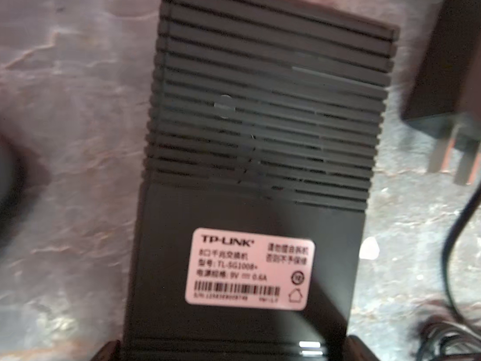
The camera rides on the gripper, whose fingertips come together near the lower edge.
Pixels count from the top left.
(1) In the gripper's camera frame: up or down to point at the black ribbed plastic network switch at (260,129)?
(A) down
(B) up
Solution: (B)
